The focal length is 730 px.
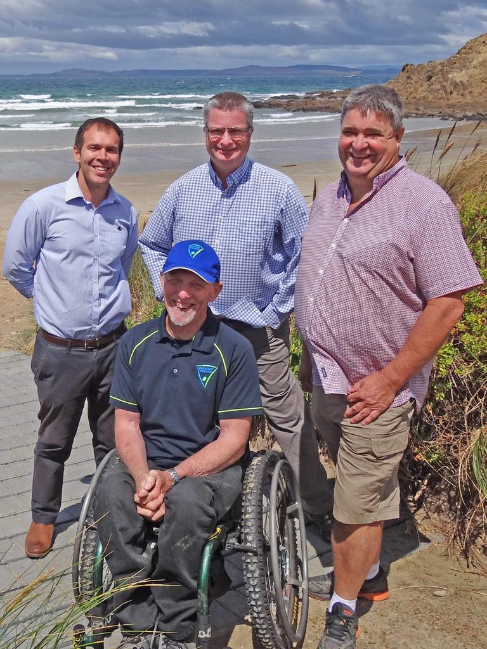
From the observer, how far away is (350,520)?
2.90 m

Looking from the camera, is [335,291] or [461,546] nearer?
[335,291]

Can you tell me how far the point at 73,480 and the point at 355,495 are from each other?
206 centimetres

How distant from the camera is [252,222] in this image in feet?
11.3

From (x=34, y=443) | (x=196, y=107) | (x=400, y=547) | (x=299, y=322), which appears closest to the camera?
(x=299, y=322)

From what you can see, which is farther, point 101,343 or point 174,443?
point 101,343

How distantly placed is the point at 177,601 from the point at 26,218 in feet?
6.15

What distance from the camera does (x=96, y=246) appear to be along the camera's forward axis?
11.5 feet

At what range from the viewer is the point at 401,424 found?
287cm

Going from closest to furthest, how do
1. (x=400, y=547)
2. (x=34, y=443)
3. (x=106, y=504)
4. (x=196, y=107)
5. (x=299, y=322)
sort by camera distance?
(x=106, y=504), (x=299, y=322), (x=400, y=547), (x=34, y=443), (x=196, y=107)

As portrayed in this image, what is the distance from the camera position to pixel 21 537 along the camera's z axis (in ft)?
12.1

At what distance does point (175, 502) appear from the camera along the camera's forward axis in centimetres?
254

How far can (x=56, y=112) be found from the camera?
3988 cm

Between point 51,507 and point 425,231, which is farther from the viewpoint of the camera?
point 51,507

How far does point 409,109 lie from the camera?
41.8 metres

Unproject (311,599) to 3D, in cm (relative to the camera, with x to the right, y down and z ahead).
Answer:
(31, 123, 328)

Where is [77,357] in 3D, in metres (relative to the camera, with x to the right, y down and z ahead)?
(-0.80, 0.16, 3.52)

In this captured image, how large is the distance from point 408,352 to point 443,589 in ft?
4.13

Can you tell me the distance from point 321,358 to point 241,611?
3.76 feet

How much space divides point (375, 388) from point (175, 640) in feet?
3.75

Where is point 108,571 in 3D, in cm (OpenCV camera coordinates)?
(-52, 95, 280)

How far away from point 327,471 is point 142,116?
37.0 metres

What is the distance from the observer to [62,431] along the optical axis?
11.8ft
